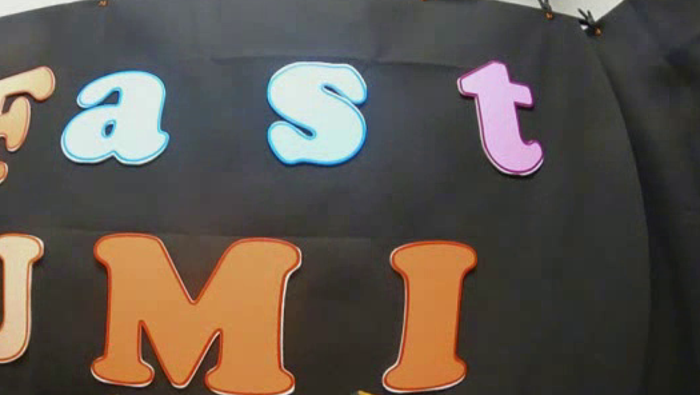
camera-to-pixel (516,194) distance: 33.0 in
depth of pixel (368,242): 30.0 in
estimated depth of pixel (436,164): 32.7 in
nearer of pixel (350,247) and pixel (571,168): pixel (350,247)
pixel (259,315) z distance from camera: 27.1 in
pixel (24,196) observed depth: 27.5 in
